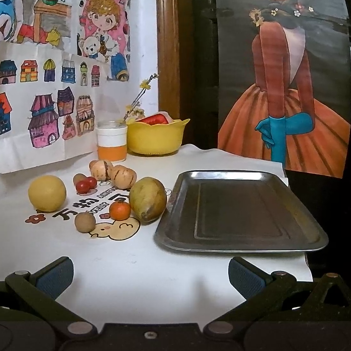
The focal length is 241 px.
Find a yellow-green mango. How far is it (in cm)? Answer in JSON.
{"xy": [148, 199], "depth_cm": 30.1}
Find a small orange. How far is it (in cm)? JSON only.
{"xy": [120, 209], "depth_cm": 31.7}
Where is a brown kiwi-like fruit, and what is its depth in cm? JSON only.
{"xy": [85, 222], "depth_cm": 28.6}
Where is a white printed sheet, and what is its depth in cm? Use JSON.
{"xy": [135, 269], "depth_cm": 22.9}
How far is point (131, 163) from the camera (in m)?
0.621
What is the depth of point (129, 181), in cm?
42.3
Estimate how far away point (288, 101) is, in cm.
79.1
